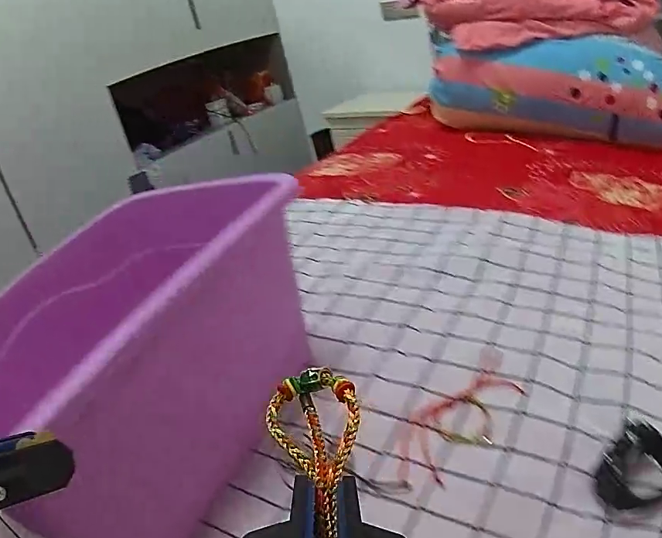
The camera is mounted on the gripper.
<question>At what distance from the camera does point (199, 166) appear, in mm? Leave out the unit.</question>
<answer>1999</answer>
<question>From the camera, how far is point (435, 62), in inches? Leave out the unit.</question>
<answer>44.0</answer>
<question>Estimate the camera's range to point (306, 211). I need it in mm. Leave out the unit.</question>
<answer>843</answer>
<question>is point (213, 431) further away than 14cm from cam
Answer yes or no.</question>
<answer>yes</answer>
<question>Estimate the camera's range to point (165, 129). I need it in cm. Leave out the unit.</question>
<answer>203.8</answer>
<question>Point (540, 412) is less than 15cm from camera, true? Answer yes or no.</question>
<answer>no</answer>
